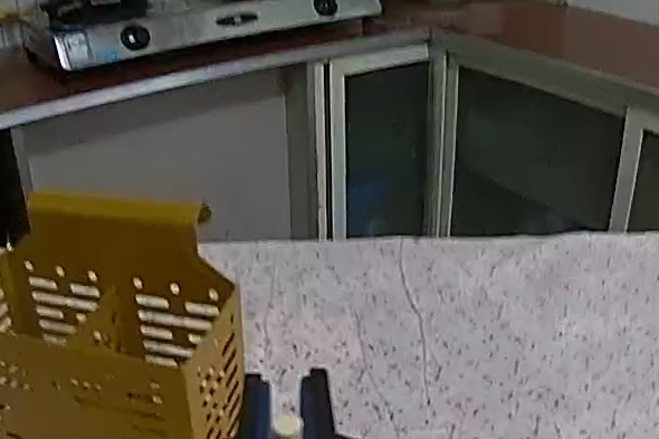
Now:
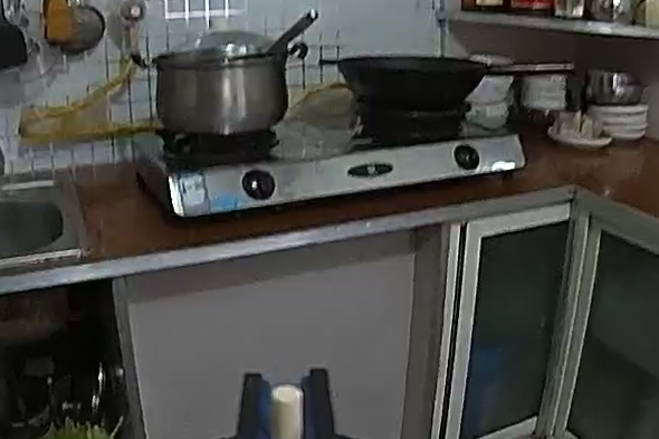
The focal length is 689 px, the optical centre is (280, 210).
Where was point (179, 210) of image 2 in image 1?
[66, 65]
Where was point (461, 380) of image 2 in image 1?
[341, 205]
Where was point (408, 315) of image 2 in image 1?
[285, 154]
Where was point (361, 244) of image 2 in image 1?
[234, 87]
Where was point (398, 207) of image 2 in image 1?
[264, 49]
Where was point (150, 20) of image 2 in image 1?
out of view
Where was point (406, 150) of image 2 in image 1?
[268, 0]
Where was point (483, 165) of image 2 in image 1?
[341, 12]
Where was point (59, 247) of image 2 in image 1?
out of view
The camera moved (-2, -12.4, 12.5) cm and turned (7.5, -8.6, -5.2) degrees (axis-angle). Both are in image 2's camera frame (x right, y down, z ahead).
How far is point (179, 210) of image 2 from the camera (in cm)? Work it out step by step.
In image 1: (66, 65)
Lens distortion: too large to triangulate
Depth ≈ 107.5 cm
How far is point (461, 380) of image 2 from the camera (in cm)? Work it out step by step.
In image 1: (341, 205)
Lens distortion: too large to triangulate
Depth ≈ 134.9 cm
